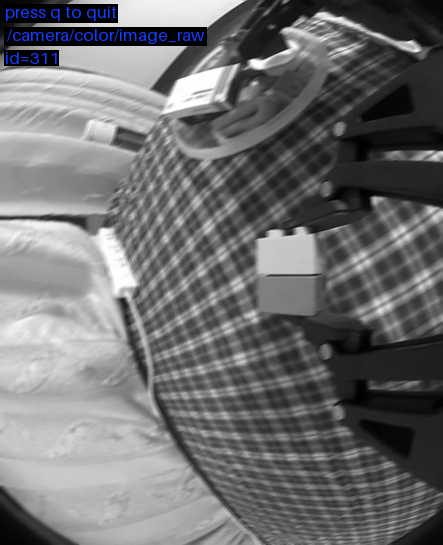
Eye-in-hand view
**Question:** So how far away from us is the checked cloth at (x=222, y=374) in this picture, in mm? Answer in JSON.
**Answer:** {"answer_mm": 238}

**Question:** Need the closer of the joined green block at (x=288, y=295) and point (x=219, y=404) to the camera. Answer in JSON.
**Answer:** {"answer": "joined green block at (x=288, y=295)"}

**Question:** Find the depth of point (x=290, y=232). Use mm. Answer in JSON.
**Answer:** {"answer_mm": 106}

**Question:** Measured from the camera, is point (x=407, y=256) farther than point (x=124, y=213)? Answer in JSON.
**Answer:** {"answer": false}

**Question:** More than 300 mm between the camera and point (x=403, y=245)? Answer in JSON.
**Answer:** {"answer": false}

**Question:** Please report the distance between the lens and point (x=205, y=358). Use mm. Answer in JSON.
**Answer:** {"answer_mm": 254}

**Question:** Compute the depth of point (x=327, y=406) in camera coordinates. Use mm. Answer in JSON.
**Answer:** {"answer_mm": 153}

